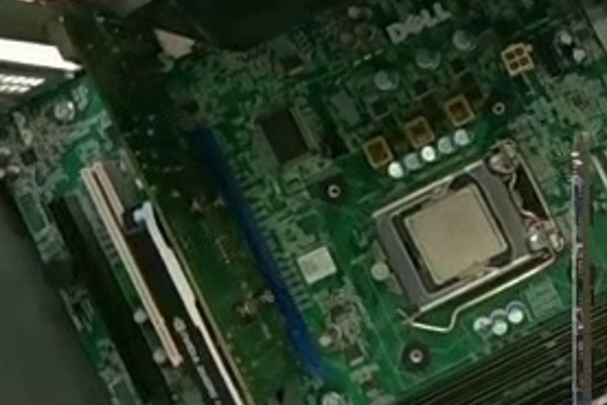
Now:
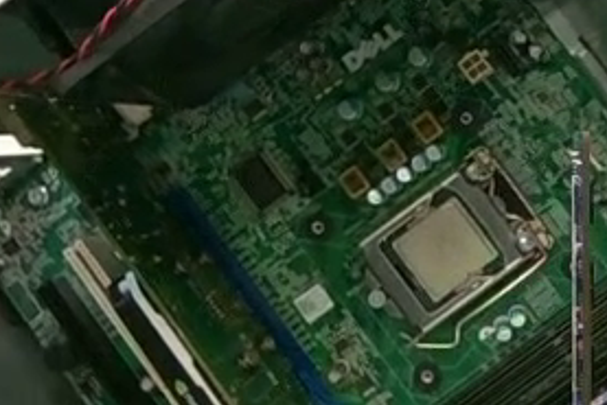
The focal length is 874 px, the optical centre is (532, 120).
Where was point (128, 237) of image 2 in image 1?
[152, 168]
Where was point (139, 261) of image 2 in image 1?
[158, 193]
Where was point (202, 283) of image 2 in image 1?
[214, 226]
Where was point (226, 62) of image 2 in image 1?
[279, 12]
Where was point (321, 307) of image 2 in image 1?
[323, 270]
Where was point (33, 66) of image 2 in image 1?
out of view
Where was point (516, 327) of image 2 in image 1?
[512, 322]
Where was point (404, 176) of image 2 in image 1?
[428, 154]
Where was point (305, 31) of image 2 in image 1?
out of view
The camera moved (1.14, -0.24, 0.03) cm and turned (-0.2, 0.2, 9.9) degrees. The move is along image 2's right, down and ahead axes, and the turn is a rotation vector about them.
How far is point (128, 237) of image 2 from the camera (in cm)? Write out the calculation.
Match in image 1: (152, 168)
Lens distortion: small
With the camera's turn undone = (152, 168) rotated by (0.2, -0.2, -9.9) degrees = (162, 230)
Disparity in x = 162 - 128 = 34 px
Pixels from centre = 162 - 532 = -370 px
Depth = (focal length * move right - pixels from centre * move ahead) / disparity = (874 * 1.14 - (-370) * 0.03) / 34 = (996.36 - (-11.1)) / 34 = 1007.46 / 34 = 29.6 cm
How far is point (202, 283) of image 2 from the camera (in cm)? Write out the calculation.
Match in image 1: (214, 226)
Lens distortion: small
With the camera's turn undone = (214, 226) rotated by (0.2, -0.2, -9.9) degrees = (233, 276)
Disparity in x = 233 - 202 = 31 px
Pixels from centre = 233 - 532 = -299 px
Depth = (focal length * move right - pixels from centre * move ahead) / disparity = (874 * 1.14 - (-299) * 0.03) / 31 = (996.36 - (-8.97)) / 31 = 1005.33 / 31 = 32.4 cm
